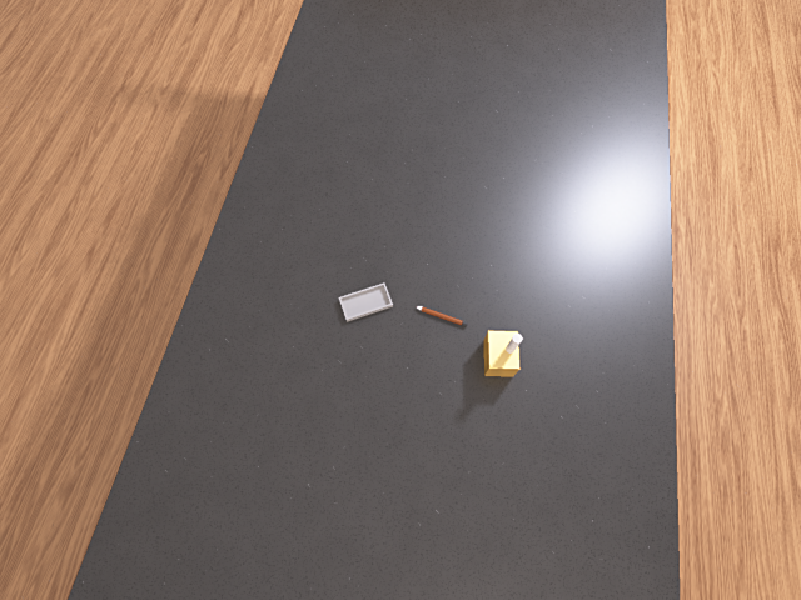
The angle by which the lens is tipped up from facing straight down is 23 deg.
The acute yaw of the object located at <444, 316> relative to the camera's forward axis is 69 deg.
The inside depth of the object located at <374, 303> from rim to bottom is 0.008 m.
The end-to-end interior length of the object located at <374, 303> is 0.085 m.
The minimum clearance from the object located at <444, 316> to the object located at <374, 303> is 0.043 m.
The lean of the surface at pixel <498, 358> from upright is 90 deg.
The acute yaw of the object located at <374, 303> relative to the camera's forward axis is 70 deg.
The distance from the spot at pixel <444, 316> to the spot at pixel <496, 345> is 0.117 m.
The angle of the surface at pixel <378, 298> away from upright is 89 deg.
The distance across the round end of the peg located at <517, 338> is 0.016 m.
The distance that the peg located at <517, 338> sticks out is 0.058 m.
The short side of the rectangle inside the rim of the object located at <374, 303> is 0.041 m.
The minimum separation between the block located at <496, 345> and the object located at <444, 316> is 0.039 m.
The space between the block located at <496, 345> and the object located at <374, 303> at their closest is 0.180 m.
